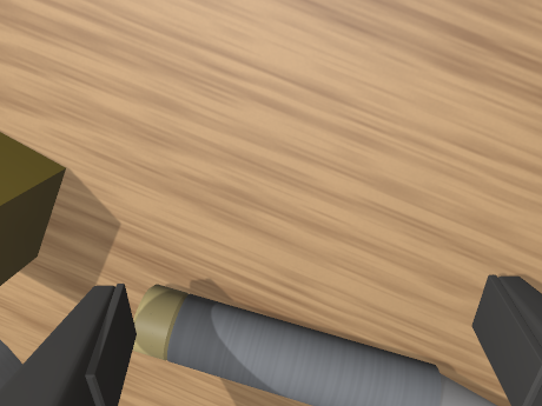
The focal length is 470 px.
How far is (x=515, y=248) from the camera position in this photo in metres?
0.114

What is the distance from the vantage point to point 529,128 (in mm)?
103

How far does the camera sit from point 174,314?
0.122m

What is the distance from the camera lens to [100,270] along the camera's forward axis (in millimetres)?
139

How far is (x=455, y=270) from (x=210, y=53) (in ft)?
0.262

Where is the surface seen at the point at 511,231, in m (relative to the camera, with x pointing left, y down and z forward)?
(-0.057, 0.007, 0.112)

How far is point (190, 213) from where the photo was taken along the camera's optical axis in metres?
0.126

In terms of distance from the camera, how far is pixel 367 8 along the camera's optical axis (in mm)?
99

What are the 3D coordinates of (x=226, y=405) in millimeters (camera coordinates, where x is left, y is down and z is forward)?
(14, 65, 151)

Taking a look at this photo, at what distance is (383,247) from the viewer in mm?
120

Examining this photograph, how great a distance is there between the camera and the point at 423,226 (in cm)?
11.6

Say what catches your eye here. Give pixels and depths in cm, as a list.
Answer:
- marker (314, 367): 11.8 cm
